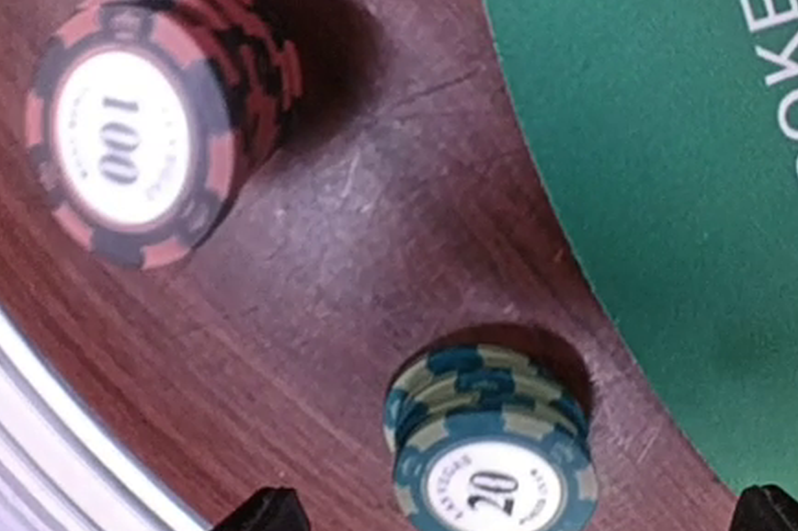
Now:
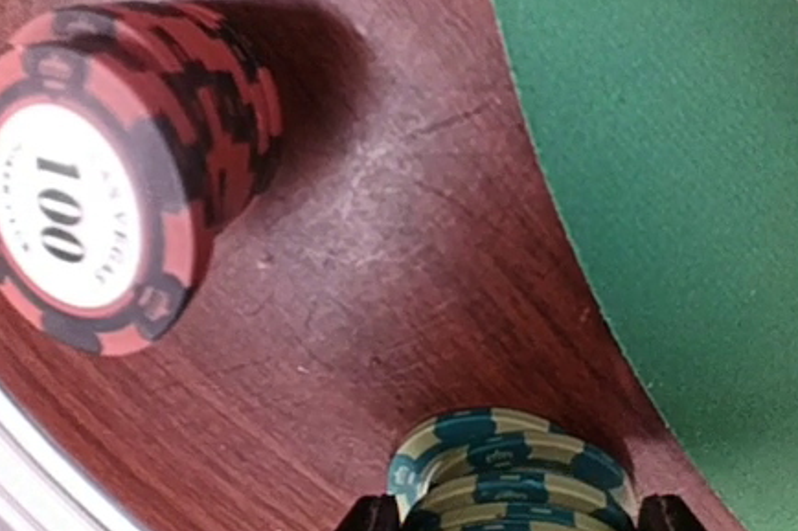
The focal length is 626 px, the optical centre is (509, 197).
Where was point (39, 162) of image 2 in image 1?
[105, 100]
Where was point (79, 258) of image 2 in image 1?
[132, 179]
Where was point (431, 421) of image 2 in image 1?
[423, 356]
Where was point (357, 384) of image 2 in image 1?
[359, 322]
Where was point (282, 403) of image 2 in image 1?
[291, 342]
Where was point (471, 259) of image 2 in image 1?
[460, 205]
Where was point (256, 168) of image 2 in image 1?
[281, 121]
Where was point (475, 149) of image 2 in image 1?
[465, 109]
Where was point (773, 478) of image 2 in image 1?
[736, 419]
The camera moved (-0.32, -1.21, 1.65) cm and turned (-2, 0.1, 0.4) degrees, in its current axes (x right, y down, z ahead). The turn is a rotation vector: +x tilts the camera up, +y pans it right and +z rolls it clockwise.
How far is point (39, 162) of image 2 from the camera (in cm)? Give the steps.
In image 1: (105, 100)
Lens distortion: too large to triangulate
Depth ≈ 5.9 cm
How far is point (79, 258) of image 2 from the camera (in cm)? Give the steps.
In image 1: (132, 179)
Lens distortion: too large to triangulate
Depth ≈ 6.2 cm
